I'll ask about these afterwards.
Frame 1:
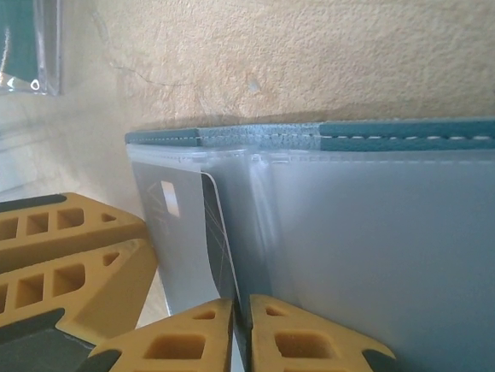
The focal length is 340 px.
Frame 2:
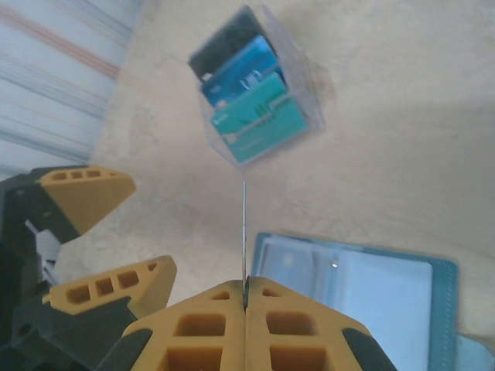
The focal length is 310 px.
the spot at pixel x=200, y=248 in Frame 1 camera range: 10.9 cm
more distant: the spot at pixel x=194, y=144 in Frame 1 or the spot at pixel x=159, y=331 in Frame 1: the spot at pixel x=194, y=144 in Frame 1
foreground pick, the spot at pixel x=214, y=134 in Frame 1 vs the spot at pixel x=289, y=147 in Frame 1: the spot at pixel x=289, y=147 in Frame 1
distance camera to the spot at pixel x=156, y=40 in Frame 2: 59.7 cm
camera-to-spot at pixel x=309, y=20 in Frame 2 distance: 32.6 cm
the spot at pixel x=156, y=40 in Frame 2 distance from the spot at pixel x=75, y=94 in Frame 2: 25.2 cm
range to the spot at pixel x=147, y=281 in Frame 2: 16.1 cm
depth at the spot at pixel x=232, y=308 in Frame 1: 8.6 cm
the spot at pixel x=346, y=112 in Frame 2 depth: 26.6 cm
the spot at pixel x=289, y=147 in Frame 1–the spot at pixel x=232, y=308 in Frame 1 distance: 4.4 cm
